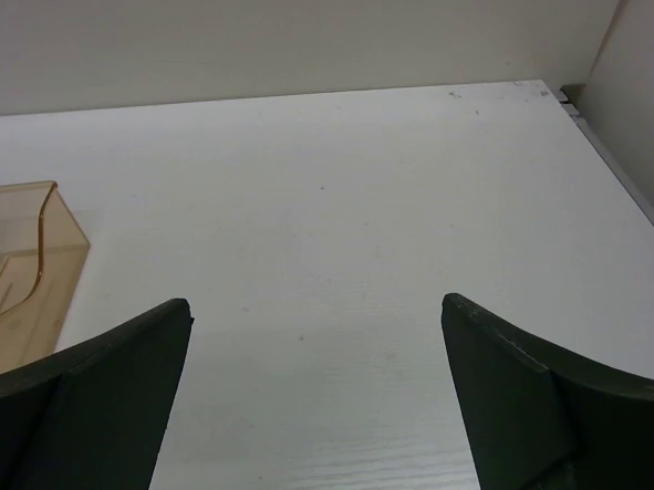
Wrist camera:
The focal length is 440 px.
Is point [104, 95] further back in the scene than point [592, 312]?
[A] No
[B] Yes
Answer: B
From the viewpoint of this shot, is point [43, 290] under 200 millimetres away?
[A] Yes
[B] No
Answer: B
From the camera, how far is point [398, 107]?
[A] 2190 millimetres
[B] 1029 millimetres
[C] 484 millimetres
Answer: C
Depth-wise, which is further back, point [438, 8] or point [24, 212]?
[A] point [24, 212]
[B] point [438, 8]
Answer: B
Distance of point [104, 95] relative to point [592, 312]?
[A] 334 millimetres
[B] 538 millimetres
[C] 207 millimetres
Answer: B
Find the real distance, not the image one, between point [398, 107] and point [24, 212].
[A] 788 millimetres
[B] 367 millimetres
Answer: B
So how far away from us is point [8, 295] in this picture?
[A] 165 millimetres
[B] 329 millimetres
Answer: B
